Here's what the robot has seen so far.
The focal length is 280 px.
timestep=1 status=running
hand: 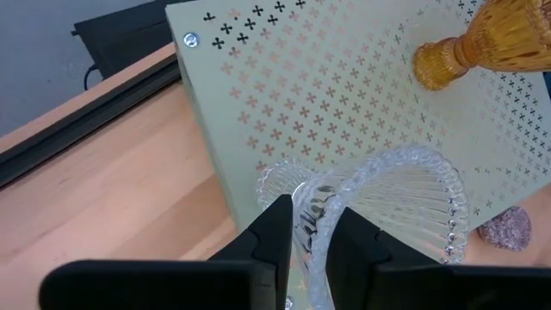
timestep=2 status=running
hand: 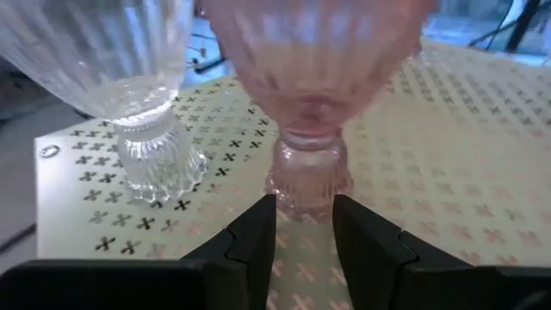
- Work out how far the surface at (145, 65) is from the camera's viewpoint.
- 82 mm
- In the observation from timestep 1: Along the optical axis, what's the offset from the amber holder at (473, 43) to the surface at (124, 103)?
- 85 mm
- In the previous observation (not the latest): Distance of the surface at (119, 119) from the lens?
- 269 mm
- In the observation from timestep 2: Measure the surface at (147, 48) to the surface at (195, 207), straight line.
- 67 mm
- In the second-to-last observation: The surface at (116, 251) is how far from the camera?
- 262 mm
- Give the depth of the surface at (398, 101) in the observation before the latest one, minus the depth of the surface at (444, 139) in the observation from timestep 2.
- 63 mm
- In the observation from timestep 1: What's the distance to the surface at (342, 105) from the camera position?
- 193 mm
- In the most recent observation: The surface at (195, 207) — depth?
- 120 mm
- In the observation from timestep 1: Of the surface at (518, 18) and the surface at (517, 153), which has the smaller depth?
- the surface at (518, 18)
